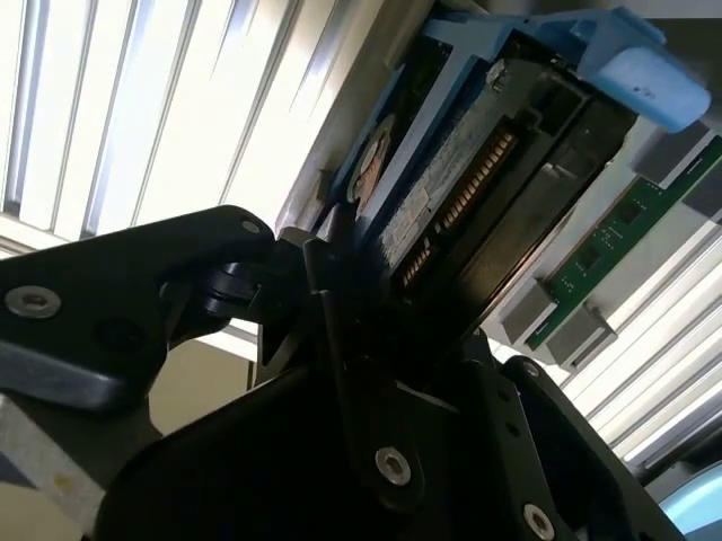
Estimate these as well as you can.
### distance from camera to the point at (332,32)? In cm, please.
~19.9 cm

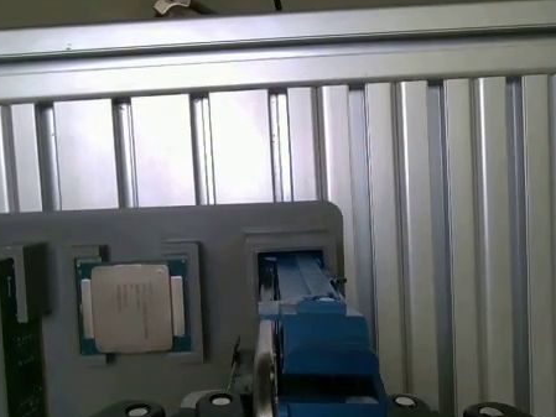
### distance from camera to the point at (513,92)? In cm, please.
~25.2 cm

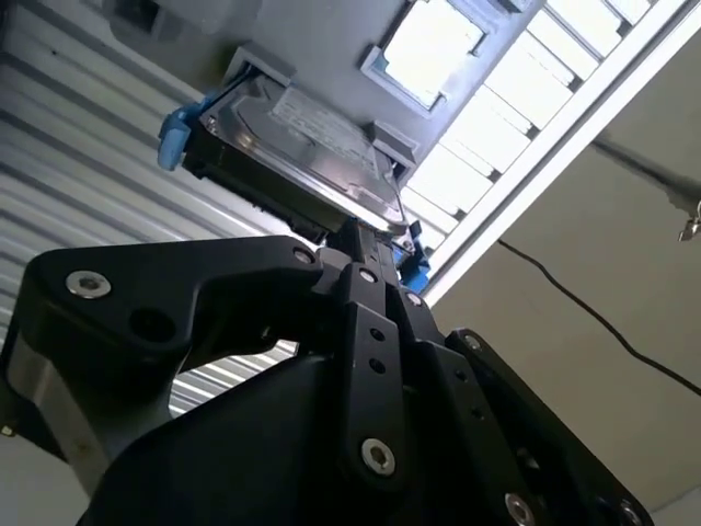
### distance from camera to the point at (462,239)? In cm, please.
~35.8 cm

